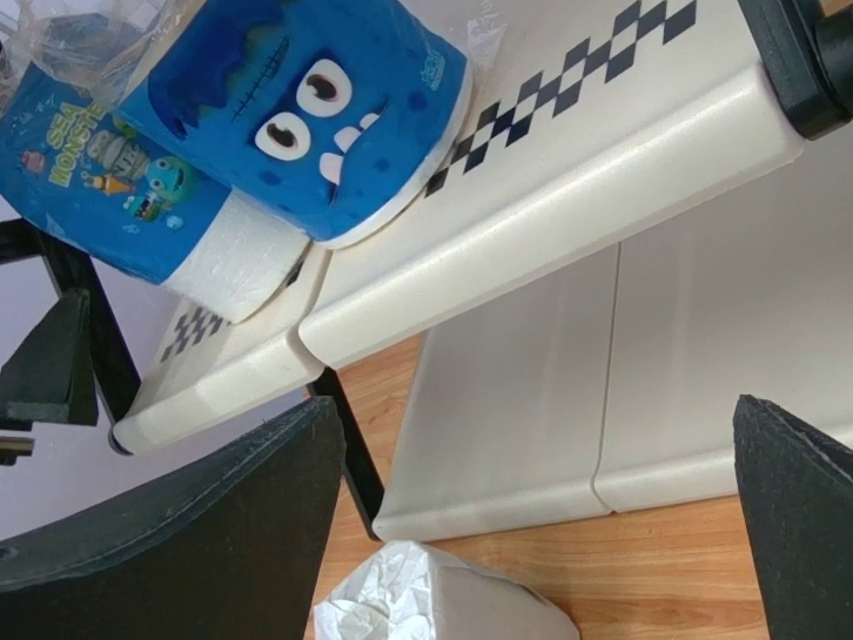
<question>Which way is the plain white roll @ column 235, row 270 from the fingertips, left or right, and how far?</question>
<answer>left 5.7 inches</answer>
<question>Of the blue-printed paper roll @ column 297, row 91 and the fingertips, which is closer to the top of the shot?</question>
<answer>the blue-printed paper roll @ column 297, row 91</answer>
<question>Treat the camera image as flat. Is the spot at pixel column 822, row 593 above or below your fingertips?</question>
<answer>below</answer>
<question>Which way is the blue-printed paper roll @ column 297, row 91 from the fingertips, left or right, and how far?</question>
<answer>left 3.4 inches</answer>
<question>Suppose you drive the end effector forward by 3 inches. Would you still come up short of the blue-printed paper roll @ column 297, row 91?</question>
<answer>yes</answer>
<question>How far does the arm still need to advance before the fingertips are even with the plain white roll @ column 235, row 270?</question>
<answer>about 6.7 inches</answer>
